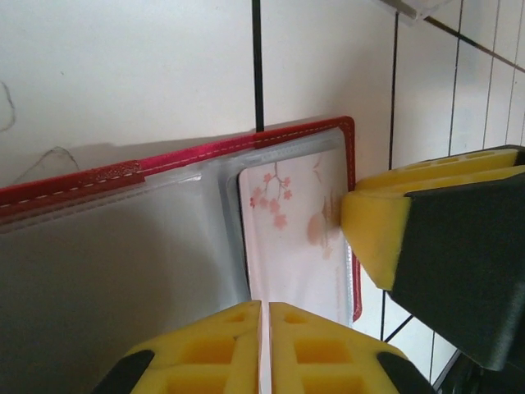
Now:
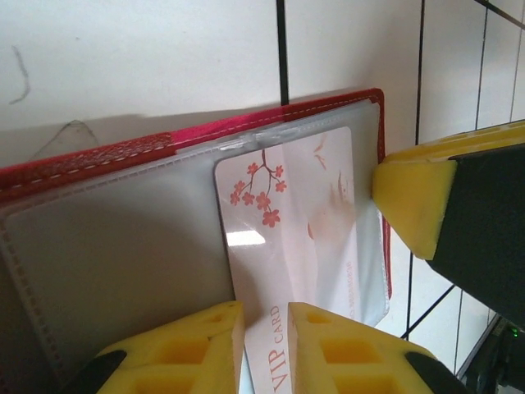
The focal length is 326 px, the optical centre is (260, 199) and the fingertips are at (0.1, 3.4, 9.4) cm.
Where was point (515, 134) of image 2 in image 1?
[467, 169]
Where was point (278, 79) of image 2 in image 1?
[254, 105]
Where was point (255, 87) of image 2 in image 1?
[231, 114]
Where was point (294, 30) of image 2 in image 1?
[270, 62]
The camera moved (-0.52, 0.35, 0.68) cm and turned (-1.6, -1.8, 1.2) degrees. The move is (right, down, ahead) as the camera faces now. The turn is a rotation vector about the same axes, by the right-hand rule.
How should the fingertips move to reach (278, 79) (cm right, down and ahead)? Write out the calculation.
Match in image 1: (254, 105)
Lens distortion: small
With the camera's turn undone = (254, 105) rotated by (1.6, 1.8, -1.2) degrees = (262, 95)
Shift in x = 262 - 278 = -16 px
Pixels from centre = 262 - 260 = 2 px
Depth = (focal length * move right - pixels from centre * move ahead) / shift = (326 * (-0.52) - 2 * 0.68) / (-16) = (-169.52 - 1.36) / (-16) = -170.88 / (-16) = 10.7 cm
Right of the camera = (x - centre x) * depth / focal length = (278 - 260) * 10.7 / 326 = 0.6 cm
Down from the camera = (y - centre y) * depth / focal length = (79 - 199) * 10.7 / 326 = -3.9 cm
Offset = (right, down, depth) - fingertips = (0.6, -3.9, 10.7) - (0.1, 3.4, 9.4) = (0.5, -7.3, 1.3) cm
If I closed now, would that point be between the fingertips? no
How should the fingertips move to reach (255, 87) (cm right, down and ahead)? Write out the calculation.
Match in image 1: (231, 114)
Lens distortion: small
With the camera's turn undone = (231, 114) rotated by (1.6, 1.8, -1.2) degrees = (239, 105)
Shift in y = 105 - 87 = 18 px
Pixels from centre = 105 - 199 = -94 px
Depth = (focal length * move down - pixels from centre * move ahead) / shift = (326 * 0.35 - (-94) * 0.68) / 18 = (114.1 - (-63.92)) / 18 = 178.02 / 18 = 9.9 cm
Right of the camera = (x - centre x) * depth / focal length = (255 - 260) * 9.9 / 326 = -0.2 cm
Down from the camera = (y - centre y) * depth / focal length = (87 - 199) * 9.9 / 326 = -3.4 cm
Offset = (right, down, depth) - fingertips = (-0.2, -3.4, 9.9) - (0.1, 3.4, 9.4) = (-0.3, -6.8, 0.5) cm
If I closed now, would that point be between the fingertips? no
